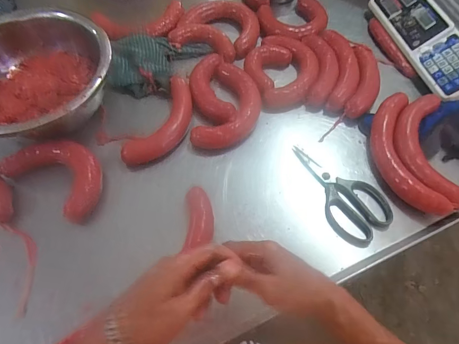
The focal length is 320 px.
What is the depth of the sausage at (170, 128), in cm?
59.5
